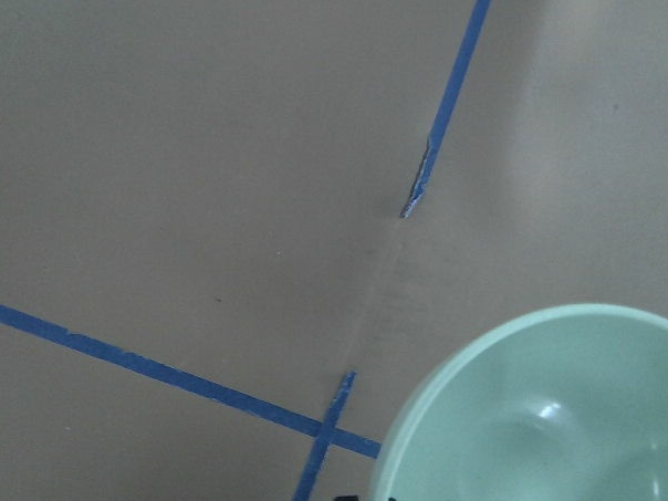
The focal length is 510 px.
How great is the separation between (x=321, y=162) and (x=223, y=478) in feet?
0.687

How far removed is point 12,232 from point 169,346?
0.387ft

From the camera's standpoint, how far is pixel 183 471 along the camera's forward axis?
1.010 ft

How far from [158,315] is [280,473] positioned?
0.123m

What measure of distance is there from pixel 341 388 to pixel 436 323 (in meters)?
0.077

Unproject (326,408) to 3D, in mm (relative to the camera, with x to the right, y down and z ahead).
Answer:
(-5, 100, 326)

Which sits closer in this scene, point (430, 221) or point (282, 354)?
point (282, 354)

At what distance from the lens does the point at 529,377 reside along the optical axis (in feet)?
0.631

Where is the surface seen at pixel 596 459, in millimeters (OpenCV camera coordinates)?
(100, 80, 196)

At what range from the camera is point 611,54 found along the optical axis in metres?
0.393

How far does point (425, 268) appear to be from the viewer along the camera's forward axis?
1.141 feet

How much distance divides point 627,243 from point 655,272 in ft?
0.095

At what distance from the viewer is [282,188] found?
340 mm

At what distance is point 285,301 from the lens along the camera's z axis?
331mm

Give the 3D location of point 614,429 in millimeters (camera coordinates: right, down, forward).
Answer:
(106, 68, 194)

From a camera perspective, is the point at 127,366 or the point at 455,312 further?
the point at 455,312

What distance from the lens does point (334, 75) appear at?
1.170ft

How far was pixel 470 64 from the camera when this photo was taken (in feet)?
1.226

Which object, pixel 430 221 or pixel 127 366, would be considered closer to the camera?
pixel 127 366

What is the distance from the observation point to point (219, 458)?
31.2 cm

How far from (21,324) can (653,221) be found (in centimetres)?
43.2
